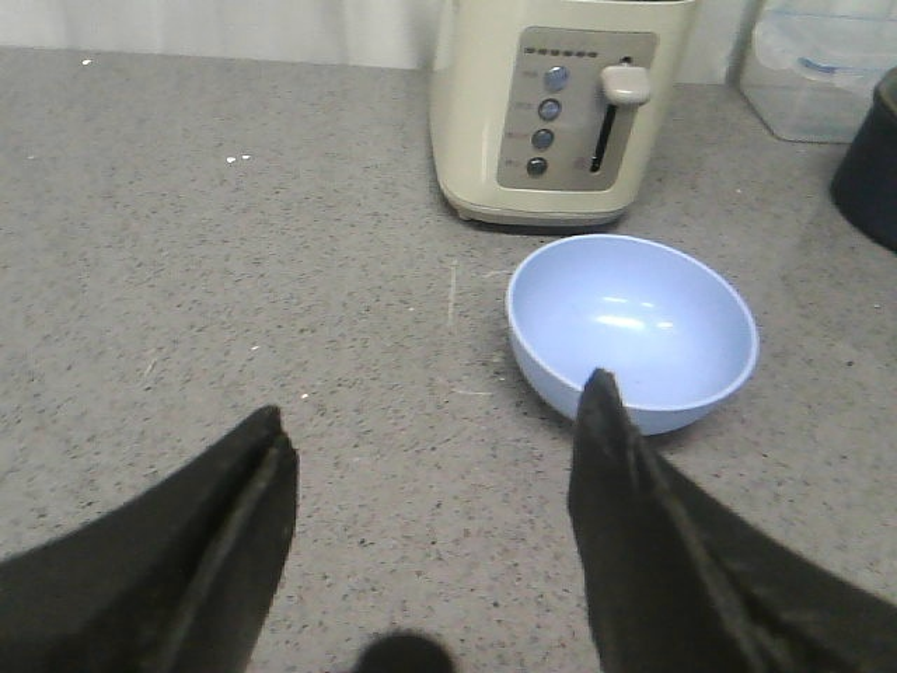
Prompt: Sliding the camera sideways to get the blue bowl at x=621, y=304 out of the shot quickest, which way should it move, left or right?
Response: left

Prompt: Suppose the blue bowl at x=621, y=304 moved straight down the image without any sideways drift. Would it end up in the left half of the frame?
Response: no

